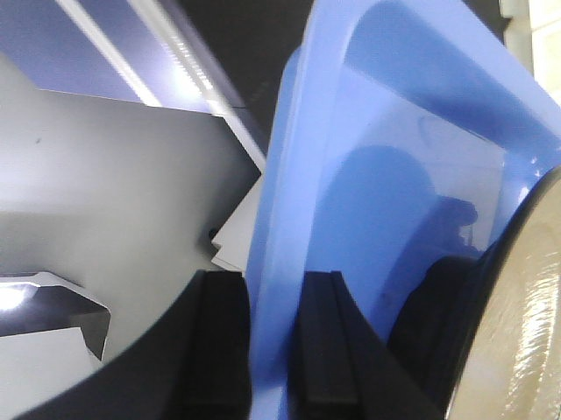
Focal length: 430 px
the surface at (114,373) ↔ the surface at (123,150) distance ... 43.3 inches
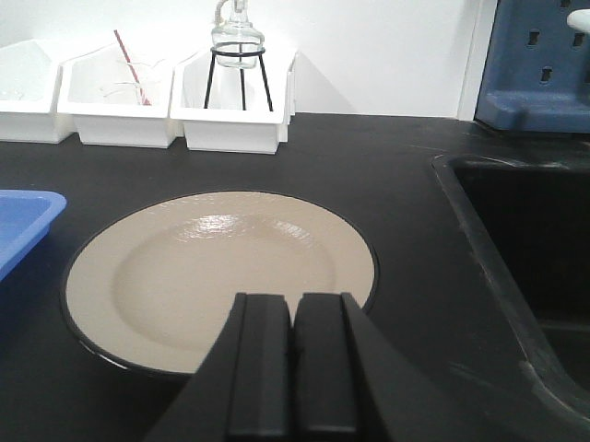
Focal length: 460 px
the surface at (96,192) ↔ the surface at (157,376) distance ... 13.7 inches
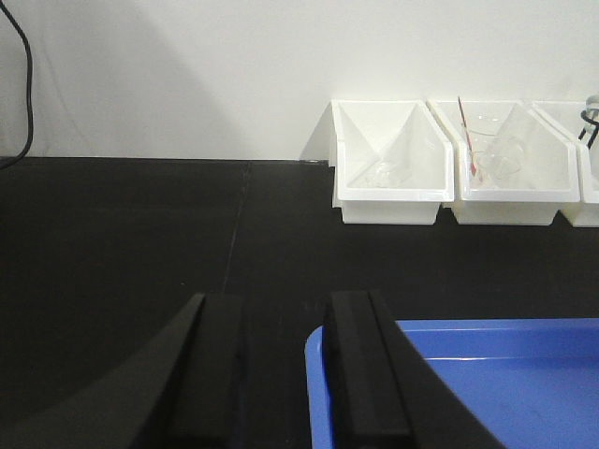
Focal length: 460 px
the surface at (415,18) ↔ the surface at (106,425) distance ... 29.5 inches
